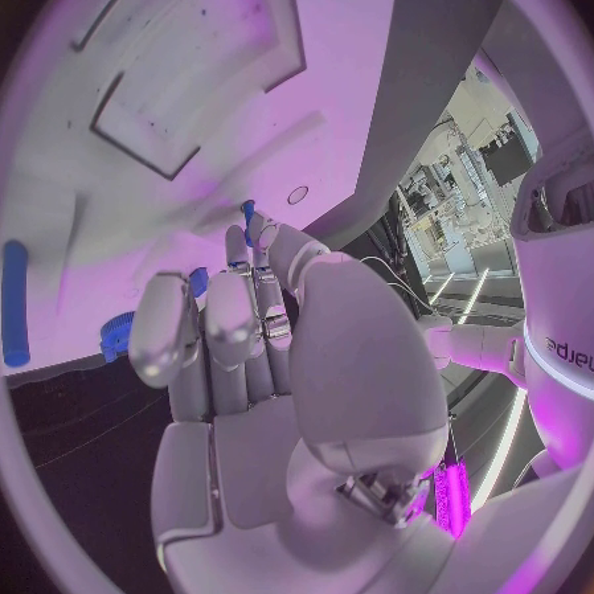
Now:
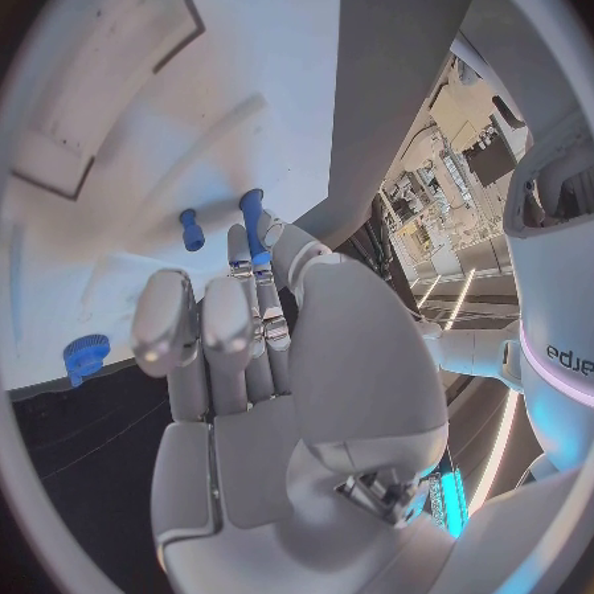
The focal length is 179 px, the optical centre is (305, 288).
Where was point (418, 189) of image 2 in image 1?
[434, 184]
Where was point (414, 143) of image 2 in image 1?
[430, 137]
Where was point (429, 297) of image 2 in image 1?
[441, 294]
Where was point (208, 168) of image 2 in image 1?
[270, 167]
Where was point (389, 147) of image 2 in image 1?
[410, 150]
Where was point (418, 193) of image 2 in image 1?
[433, 188]
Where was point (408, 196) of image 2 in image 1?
[423, 190]
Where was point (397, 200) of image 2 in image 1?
[412, 194]
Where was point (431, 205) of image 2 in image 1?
[447, 201]
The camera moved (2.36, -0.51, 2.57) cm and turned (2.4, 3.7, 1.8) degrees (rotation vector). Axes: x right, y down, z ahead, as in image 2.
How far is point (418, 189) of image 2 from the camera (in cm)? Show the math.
Same point in image 1: (434, 184)
Lens distortion: too large to triangulate
Depth by eye: about 295.2 cm
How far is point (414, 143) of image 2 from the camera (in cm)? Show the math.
Same point in image 1: (430, 137)
Lens distortion: too large to triangulate
Depth by eye: about 170.9 cm
